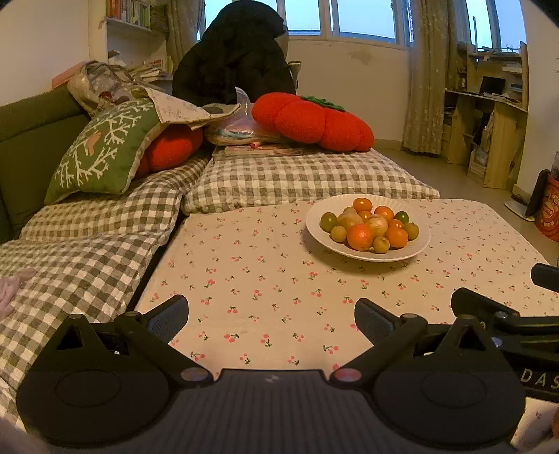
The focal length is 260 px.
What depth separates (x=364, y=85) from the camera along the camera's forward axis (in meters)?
1.965

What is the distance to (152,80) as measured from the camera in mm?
1097

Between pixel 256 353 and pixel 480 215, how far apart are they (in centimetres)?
59.7

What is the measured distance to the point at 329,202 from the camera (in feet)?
1.546

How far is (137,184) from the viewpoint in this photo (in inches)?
21.80

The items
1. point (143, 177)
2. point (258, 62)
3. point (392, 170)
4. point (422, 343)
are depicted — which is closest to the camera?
point (422, 343)

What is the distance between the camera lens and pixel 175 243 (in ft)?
1.503

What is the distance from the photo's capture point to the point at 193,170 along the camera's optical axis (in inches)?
26.67

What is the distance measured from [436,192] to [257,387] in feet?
2.224

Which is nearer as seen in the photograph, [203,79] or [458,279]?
[458,279]

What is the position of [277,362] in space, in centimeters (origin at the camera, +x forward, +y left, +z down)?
(25.6, -0.7, 13.1)

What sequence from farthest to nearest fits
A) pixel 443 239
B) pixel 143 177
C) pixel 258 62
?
1. pixel 258 62
2. pixel 143 177
3. pixel 443 239

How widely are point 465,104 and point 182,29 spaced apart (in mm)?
2542

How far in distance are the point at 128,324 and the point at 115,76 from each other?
120.0cm

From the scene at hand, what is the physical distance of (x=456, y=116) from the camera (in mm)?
1691

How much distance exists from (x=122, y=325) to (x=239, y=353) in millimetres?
212

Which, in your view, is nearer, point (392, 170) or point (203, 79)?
point (392, 170)

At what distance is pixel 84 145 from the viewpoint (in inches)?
18.95

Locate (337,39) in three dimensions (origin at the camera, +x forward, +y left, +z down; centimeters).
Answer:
(176.2, -59.1, -178.4)

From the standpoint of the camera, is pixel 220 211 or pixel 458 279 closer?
pixel 458 279

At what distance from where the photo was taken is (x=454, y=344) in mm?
62

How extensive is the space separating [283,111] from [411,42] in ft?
7.273

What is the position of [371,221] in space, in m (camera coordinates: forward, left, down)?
(0.386, -0.157, -0.028)
